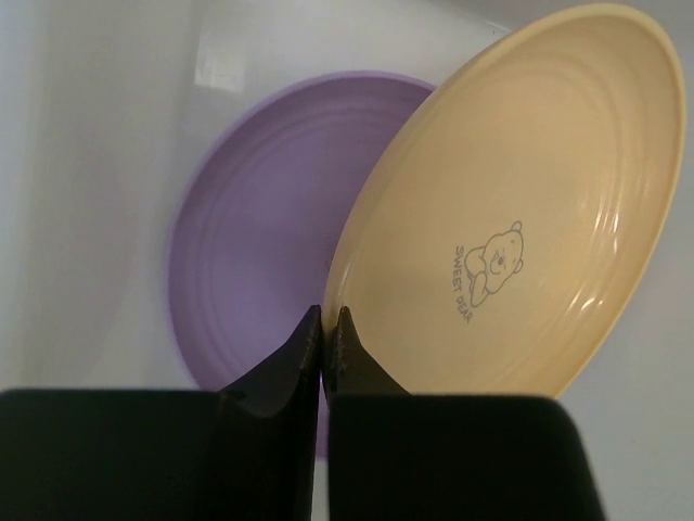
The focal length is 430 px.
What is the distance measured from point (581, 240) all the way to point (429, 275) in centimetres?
9.4

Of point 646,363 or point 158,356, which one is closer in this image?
point 158,356

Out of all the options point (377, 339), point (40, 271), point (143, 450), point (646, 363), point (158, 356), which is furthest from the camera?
point (646, 363)

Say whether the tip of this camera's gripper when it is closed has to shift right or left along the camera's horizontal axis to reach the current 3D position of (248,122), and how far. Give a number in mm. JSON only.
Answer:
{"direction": "left", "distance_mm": 39}

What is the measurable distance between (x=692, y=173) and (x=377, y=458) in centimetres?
40.0

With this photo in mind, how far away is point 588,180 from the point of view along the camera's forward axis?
19.6 centimetres

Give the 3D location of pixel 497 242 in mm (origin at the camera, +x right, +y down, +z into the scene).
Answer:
(65, -10, 186)

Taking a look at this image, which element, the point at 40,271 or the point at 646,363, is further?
the point at 646,363

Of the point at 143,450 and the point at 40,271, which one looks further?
the point at 40,271

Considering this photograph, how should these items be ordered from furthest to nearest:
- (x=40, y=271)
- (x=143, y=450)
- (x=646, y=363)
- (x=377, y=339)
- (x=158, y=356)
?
1. (x=646, y=363)
2. (x=158, y=356)
3. (x=40, y=271)
4. (x=377, y=339)
5. (x=143, y=450)

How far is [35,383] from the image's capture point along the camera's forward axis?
0.661 ft

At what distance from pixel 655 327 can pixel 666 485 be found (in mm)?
160

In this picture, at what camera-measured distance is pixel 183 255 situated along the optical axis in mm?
200

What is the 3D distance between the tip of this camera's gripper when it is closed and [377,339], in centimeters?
2.8

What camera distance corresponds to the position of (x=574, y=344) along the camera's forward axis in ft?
0.755

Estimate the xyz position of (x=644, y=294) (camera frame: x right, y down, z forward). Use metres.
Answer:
(0.232, 0.023, 0.328)

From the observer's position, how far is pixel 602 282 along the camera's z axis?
224 mm

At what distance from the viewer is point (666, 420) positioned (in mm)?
365

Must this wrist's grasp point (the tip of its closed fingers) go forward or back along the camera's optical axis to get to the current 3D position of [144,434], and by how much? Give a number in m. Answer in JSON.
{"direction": "back", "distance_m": 0.118}

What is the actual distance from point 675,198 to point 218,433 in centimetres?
39.2

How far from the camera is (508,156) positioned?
16.6 cm

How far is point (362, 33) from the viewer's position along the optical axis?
0.721 feet

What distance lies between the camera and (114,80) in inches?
7.52

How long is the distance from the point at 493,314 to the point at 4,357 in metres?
0.230

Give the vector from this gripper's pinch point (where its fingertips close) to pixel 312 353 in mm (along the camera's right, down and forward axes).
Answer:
(-2, 4, -49)

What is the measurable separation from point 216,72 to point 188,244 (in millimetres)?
83

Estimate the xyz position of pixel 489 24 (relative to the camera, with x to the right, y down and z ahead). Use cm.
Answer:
(8.1, -13.6, 23.9)
